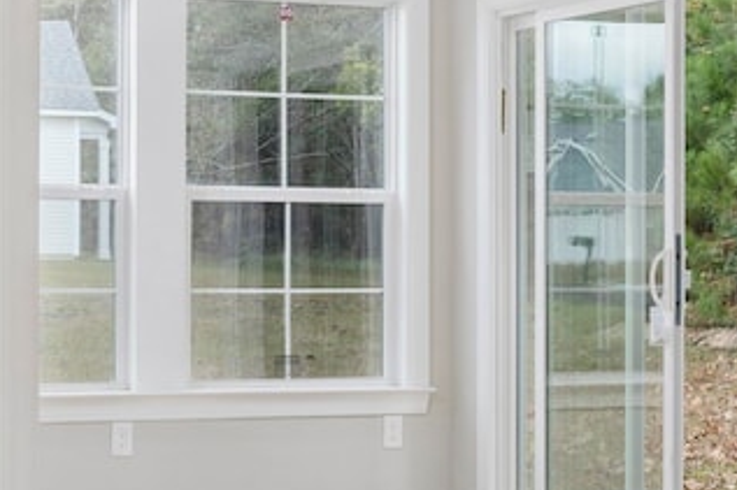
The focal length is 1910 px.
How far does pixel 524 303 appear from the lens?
23.8ft

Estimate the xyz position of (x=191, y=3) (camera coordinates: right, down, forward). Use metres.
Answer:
(-0.67, -0.92, 7.27)

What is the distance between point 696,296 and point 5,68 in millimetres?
5280

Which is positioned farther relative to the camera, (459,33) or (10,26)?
(459,33)

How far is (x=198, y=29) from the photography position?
7277mm

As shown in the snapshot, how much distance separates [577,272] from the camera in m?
6.93

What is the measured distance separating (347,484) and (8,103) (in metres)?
4.16

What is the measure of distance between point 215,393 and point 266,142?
39.2 inches

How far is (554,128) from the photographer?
277 inches

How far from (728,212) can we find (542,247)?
132 cm

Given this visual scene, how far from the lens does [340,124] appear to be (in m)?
7.50

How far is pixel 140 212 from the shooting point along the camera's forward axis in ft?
23.3

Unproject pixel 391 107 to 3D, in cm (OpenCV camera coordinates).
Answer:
(9, -54, 758)

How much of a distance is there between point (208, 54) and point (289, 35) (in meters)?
0.34

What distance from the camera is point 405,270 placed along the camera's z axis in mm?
7504

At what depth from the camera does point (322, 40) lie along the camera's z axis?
294 inches

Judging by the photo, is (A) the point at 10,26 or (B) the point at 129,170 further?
(B) the point at 129,170

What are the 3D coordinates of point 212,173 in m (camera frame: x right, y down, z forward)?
(-0.59, -0.27, 7.29)

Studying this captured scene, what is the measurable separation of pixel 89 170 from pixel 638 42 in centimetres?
208

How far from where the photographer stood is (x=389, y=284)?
24.8 feet

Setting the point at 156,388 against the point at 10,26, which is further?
the point at 156,388
